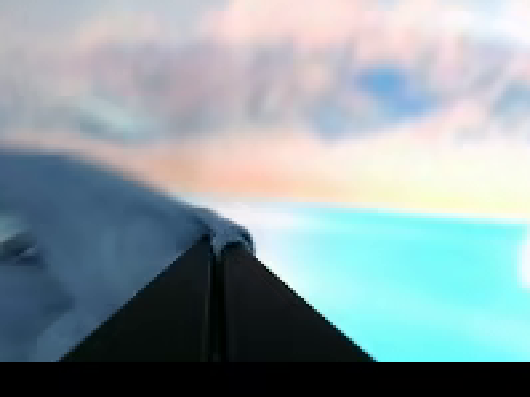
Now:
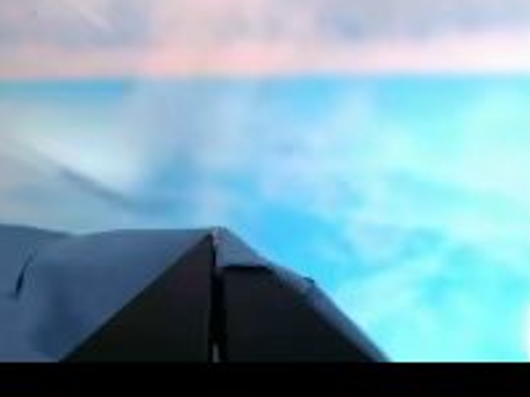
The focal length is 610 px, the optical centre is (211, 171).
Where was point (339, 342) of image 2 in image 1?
on the gripper
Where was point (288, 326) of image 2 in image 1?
on the gripper
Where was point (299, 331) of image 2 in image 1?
on the gripper
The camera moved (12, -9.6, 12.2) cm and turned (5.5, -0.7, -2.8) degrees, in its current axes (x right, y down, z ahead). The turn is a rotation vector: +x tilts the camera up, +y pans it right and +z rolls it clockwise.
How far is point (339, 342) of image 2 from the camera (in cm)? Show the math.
In image 1: it moves with the camera, so can't triangulate
Estimated depth ~ 12.8 cm
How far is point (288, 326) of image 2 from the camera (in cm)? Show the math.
In image 1: it moves with the camera, so can't triangulate
Estimated depth ~ 13.3 cm
